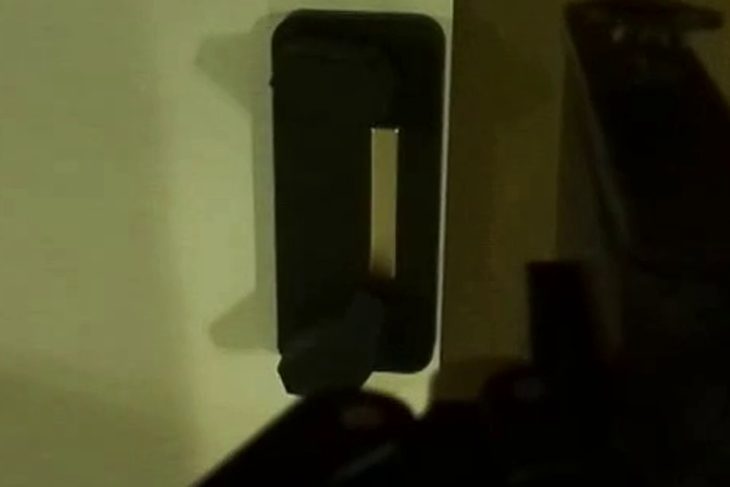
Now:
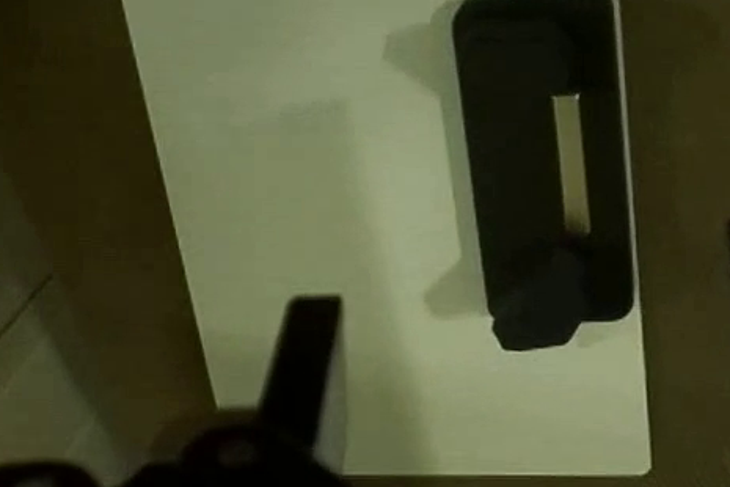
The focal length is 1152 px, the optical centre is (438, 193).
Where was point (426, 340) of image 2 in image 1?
[207, 374]
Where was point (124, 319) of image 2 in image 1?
out of view
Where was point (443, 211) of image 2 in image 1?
[241, 237]
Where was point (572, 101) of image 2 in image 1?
[390, 135]
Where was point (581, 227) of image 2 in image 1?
[386, 269]
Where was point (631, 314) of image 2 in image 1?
[429, 369]
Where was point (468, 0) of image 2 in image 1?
[293, 15]
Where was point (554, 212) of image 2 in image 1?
[360, 251]
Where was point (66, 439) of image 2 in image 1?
out of view
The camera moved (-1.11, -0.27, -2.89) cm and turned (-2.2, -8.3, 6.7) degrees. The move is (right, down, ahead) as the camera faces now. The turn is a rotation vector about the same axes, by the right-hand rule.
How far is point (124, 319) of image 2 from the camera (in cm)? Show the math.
Match in image 1: out of view, so can't triangulate
Depth by eye: about 53.6 cm
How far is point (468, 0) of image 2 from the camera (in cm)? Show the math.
Match in image 1: (293, 15)
Lens distortion: small
Without the rotation = (293, 15) rotated by (2.2, 8.3, -6.7) degrees = (438, -20)
Disparity in x = 438 - 468 = -30 px
Pixels from centre = 438 - 438 = 0 px
Depth = (focal length * move right - pixels from centre * move ahead) / disparity = (1152 * (-1.11) - 0 * (-2.89)) / (-30) = (-1278.72 - 0) / (-30) = -1278.72 / (-30) = 42.6 cm
